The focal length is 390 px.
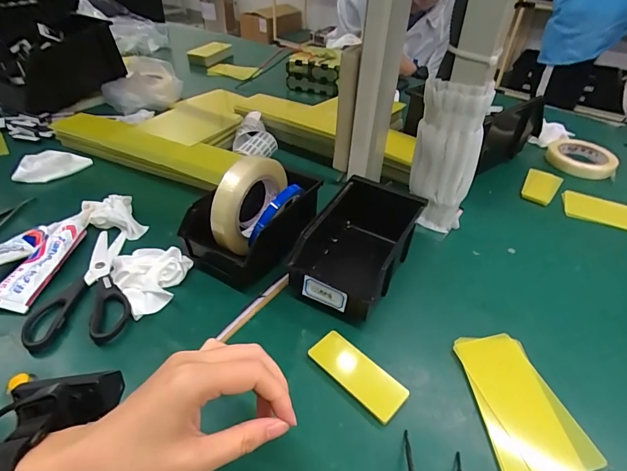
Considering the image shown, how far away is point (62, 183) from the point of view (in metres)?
0.636

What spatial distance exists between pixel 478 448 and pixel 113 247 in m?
0.468

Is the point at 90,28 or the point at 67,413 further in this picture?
the point at 90,28

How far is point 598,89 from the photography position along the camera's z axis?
2.291 metres

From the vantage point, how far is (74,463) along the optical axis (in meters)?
0.219

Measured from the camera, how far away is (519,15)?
2.306 metres

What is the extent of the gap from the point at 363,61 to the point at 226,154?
0.266 meters

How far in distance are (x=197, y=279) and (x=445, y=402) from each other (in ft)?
0.975

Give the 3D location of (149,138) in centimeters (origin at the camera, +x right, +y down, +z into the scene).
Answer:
(-28.1, -16.6, 67.0)

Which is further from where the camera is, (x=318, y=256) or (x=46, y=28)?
(x=46, y=28)

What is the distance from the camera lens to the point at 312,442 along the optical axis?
33.1 cm

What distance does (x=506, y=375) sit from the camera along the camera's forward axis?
1.256ft

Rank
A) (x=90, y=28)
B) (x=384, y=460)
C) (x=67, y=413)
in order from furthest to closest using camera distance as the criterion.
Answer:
(x=90, y=28), (x=384, y=460), (x=67, y=413)

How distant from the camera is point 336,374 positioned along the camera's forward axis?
0.373 metres

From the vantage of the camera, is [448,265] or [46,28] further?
[46,28]

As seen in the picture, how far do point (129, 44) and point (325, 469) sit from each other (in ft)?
4.060

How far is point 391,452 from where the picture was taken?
1.068 ft

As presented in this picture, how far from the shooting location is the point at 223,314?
42.9 cm

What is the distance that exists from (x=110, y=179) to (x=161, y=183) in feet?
0.312

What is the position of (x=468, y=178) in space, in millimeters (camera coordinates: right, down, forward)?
(199, -72, 502)

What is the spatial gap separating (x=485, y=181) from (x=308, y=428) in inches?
20.41

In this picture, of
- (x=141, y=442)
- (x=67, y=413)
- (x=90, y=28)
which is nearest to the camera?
(x=141, y=442)

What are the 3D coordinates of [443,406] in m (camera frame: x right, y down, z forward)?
(0.120, 0.157, 0.360)
